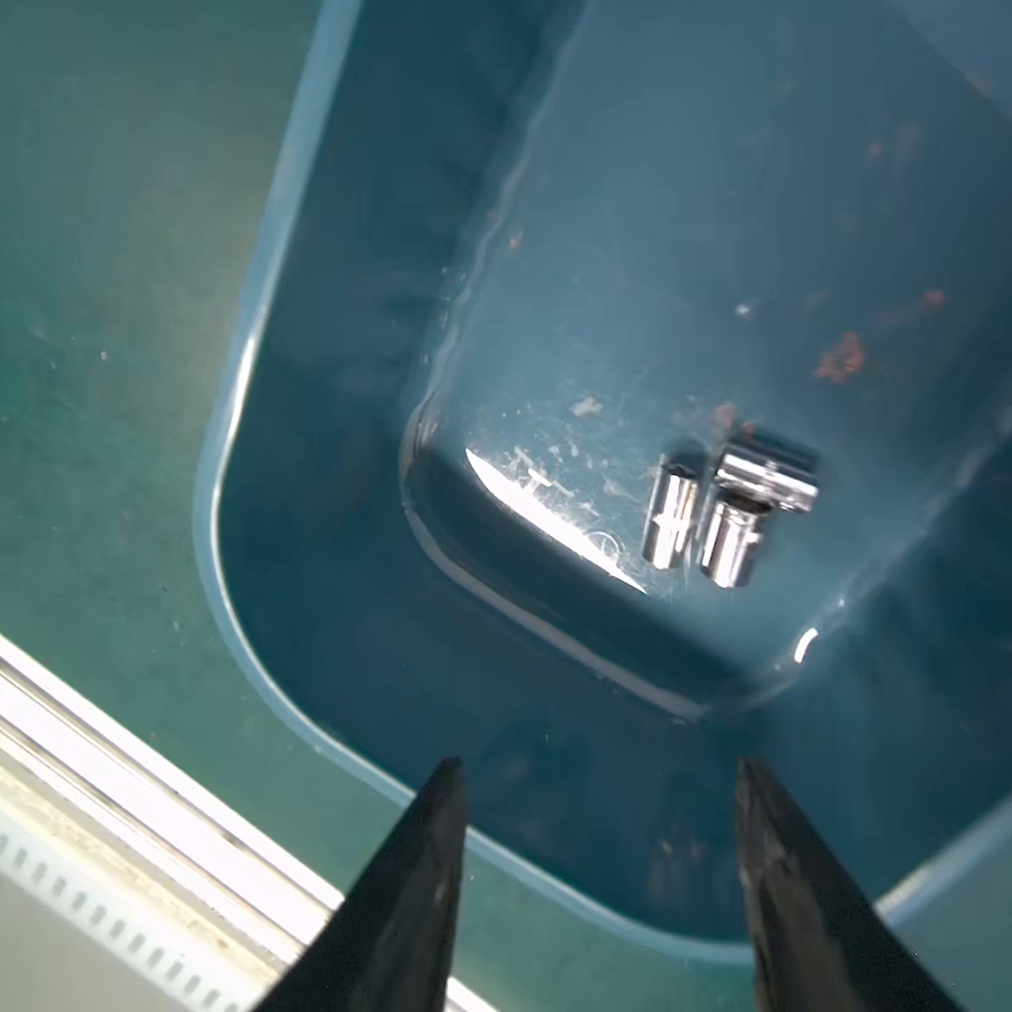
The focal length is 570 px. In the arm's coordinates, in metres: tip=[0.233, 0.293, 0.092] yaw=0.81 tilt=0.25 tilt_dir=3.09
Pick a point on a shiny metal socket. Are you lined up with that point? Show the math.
Shiny metal socket: at (669, 521)
Spot straight below the gripper: (632, 589)
Error right in the picture: about 0.010 m
Error up in the picture: about 0.023 m
Picture right, in the arm's axes = (cos(yaw), sin(yaw)) = (cos(0.81), sin(0.81)) = (0.689, 0.724)
Picture up, in the arm's axes = (-sin(yaw), cos(yaw)) = (-0.724, 0.689)
Move = error right * picture right + error up * picture up = 0.010 * (0.689, 0.724) + 0.023 * (-0.724, 0.689) = (-0.010, 0.023) m
Goal = tip + move = (0.233, 0.293) + (-0.010, 0.023) = (0.223, 0.316) m
Length of the move = sqrt((-0.010)^2 + 0.023^2) = 0.025 m
Lined up (within 0.02 m)? 0.025 >= 0.02, so no
